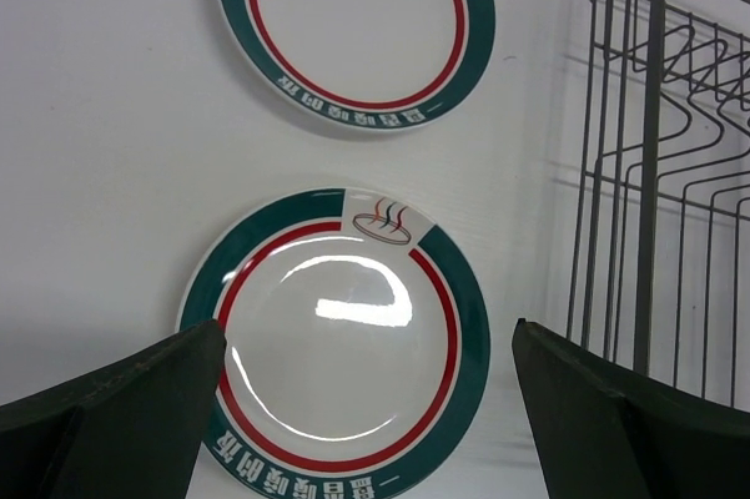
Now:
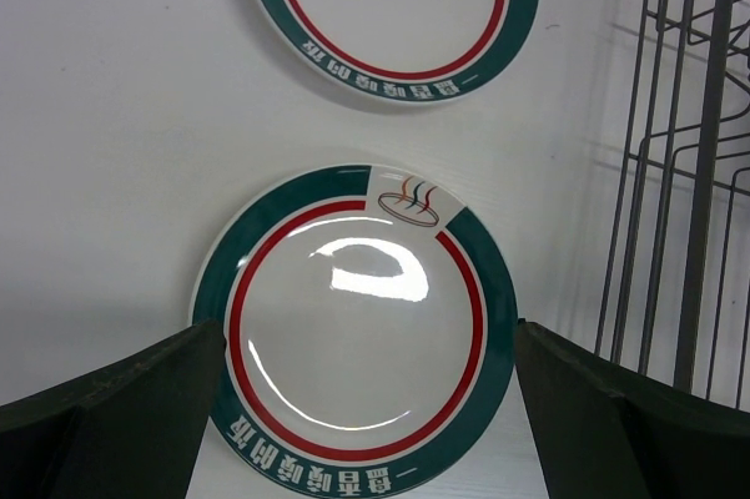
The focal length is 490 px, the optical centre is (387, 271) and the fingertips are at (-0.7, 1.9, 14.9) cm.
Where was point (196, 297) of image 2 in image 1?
[183, 312]
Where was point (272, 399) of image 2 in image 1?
[257, 413]
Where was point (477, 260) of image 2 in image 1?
[449, 274]
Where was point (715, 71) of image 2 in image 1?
[652, 96]
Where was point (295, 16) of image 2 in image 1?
[270, 54]
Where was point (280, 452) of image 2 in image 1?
[265, 465]
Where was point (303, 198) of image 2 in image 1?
[283, 220]
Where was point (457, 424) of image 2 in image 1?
[437, 432]
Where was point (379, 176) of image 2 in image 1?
[353, 198]
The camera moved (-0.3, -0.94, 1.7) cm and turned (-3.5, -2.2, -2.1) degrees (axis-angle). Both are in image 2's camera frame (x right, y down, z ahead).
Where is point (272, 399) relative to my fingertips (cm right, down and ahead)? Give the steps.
Match in image 1: (257, 413)
Lens distortion: small
Without the rotation = (257, 413) rotated by (3.5, 2.2, 2.1) degrees = (274, 376)
Disparity in y = 376 - 399 = -23 px
Pixels from centre = 376 - 271 = 105 px
Depth = (focal length * move down - pixels from centre * move ahead) / disparity = (490 * (-0.94) - 105 * 1.7) / (-23) = (-460.6 - 178.5) / (-23) = -639.1 / (-23) = 27.8 cm
Right of the camera = (x - centre x) * depth / focal length = (272 - 387) * 27.8 / 490 = -6.5 cm
Down from the camera = (y - centre y) * depth / focal length = (399 - 271) * 27.8 / 490 = 7.3 cm
From the fingertips = (right, down, depth) - fingertips = (-6.5, 7.3, 27.8) - (-0.7, 1.9, 14.9) = (-5.8, 5.4, 12.9) cm
Between the fingers? no
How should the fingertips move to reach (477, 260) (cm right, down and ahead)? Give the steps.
Match in image 1: (449, 274)
Lens distortion: small
Without the rotation = (449, 274) rotated by (3.5, 2.2, 2.1) degrees = (469, 247)
Disparity in y = 247 - 260 = -13 px
Pixels from centre = 247 - 271 = -24 px
Depth = (focal length * move down - pixels from centre * move ahead) / disparity = (490 * (-0.94) - (-24) * 1.7) / (-13) = (-460.6 - (-40.8)) / (-13) = -419.8 / (-13) = 32.3 cm
Right of the camera = (x - centre x) * depth / focal length = (477 - 387) * 32.3 / 490 = 5.9 cm
Down from the camera = (y - centre y) * depth / focal length = (260 - 271) * 32.3 / 490 = -0.7 cm
From the fingertips = (right, down, depth) - fingertips = (5.9, -0.7, 32.3) - (-0.7, 1.9, 14.9) = (6.6, -2.6, 17.4) cm
Between the fingers? no
